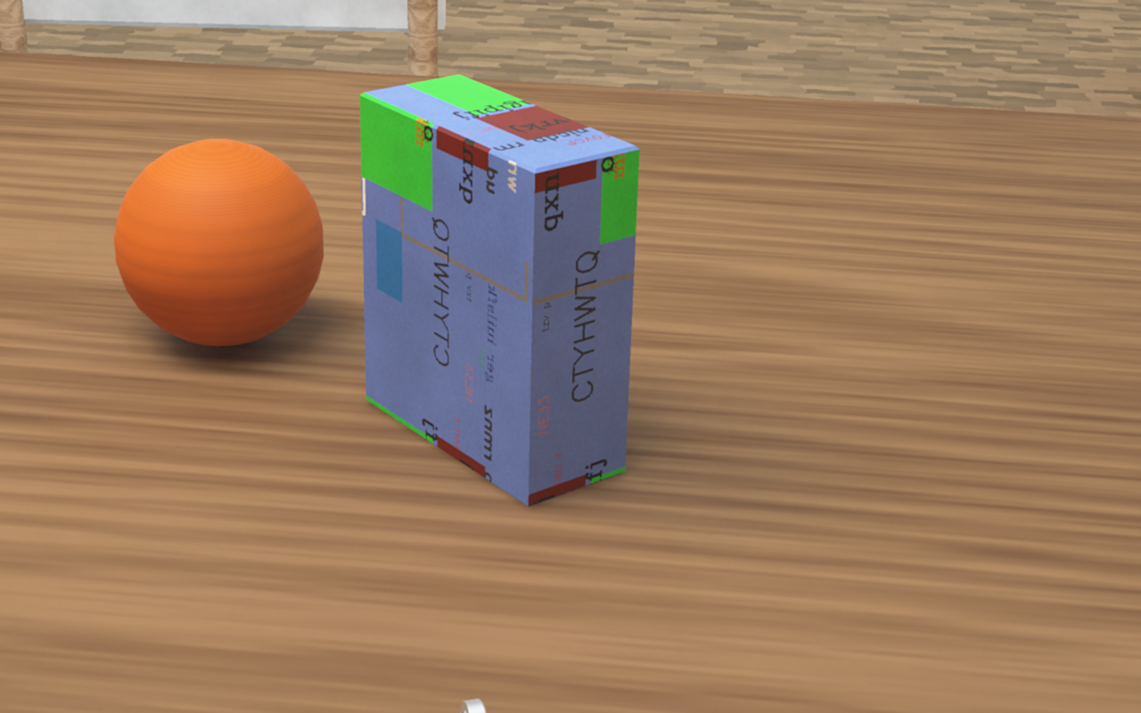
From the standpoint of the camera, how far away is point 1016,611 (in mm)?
401

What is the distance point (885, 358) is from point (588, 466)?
0.116m

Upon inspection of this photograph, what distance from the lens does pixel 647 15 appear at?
3.865 metres

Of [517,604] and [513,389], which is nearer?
[517,604]

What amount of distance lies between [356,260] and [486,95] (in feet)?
0.453

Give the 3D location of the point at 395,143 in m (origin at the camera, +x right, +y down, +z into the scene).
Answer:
(-0.042, -0.051, 0.443)

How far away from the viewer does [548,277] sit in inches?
16.30

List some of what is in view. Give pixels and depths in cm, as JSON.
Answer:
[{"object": "ball", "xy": [218, 242], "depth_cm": 48.0}]

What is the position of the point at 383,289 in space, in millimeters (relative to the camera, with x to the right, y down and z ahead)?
(-47, -17, 464)

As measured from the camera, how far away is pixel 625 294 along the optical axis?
1.415ft

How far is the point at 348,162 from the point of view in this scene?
661 mm

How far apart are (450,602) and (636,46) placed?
331.1 cm

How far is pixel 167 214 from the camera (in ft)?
1.581

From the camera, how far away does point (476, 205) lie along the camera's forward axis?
42.2cm

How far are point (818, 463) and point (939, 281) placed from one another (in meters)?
0.134

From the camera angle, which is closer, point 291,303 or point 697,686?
point 697,686

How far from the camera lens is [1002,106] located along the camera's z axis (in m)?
3.334

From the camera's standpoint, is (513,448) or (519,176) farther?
(513,448)
